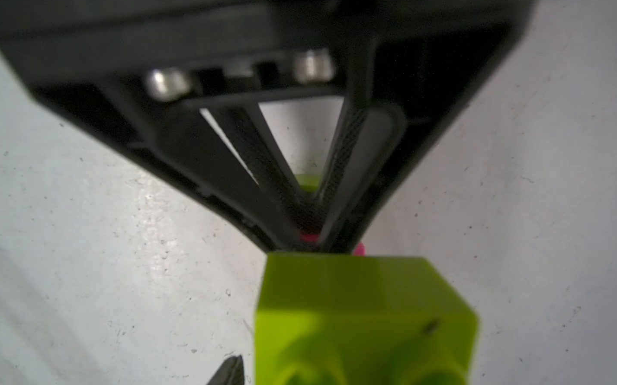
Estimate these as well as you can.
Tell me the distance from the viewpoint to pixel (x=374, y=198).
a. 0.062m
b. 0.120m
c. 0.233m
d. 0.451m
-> a
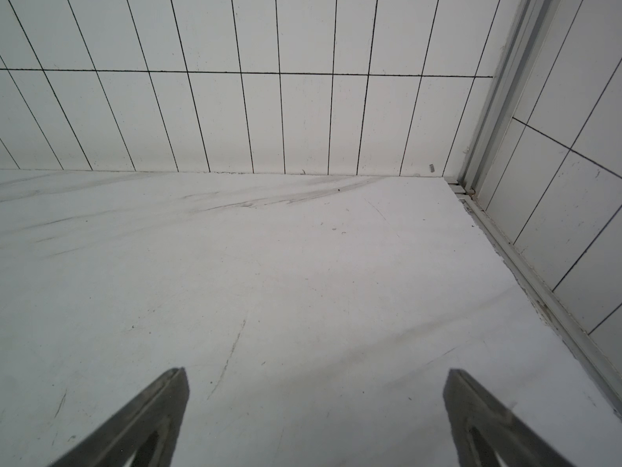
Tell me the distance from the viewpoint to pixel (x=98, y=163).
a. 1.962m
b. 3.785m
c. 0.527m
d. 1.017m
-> c
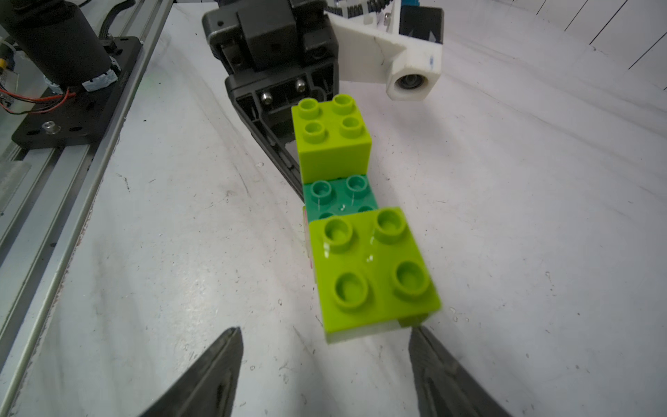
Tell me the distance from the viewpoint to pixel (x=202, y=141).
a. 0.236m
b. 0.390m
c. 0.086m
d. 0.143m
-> a
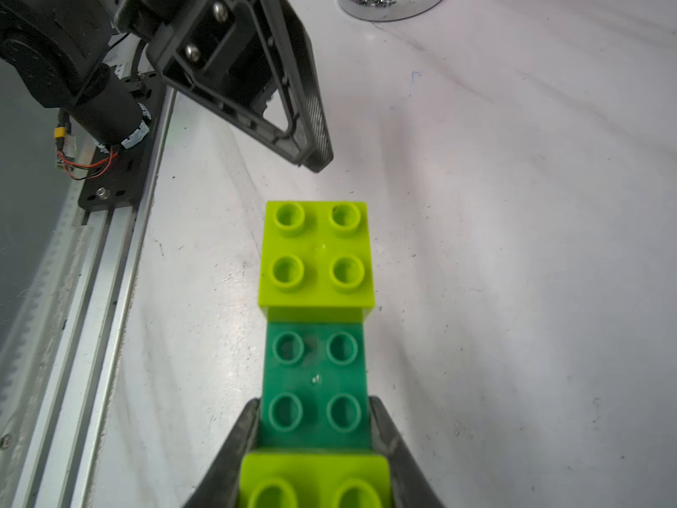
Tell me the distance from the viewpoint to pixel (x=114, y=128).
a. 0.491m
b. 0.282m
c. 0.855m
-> b
